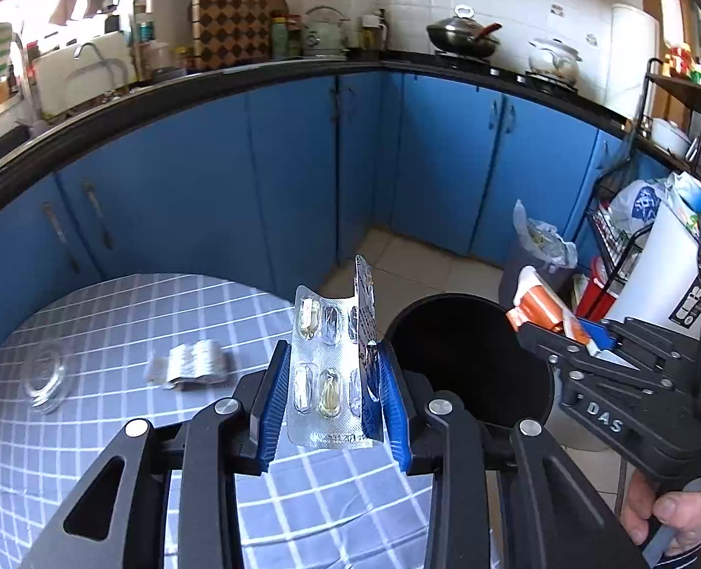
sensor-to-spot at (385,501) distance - 156 mm.
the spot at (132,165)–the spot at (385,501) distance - 487 mm.
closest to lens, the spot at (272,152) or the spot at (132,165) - The spot at (132,165).
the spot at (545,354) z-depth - 150 mm.
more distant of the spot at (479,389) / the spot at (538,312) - The spot at (479,389).
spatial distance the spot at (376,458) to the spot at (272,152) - 628 mm.
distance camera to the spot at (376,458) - 178 mm.
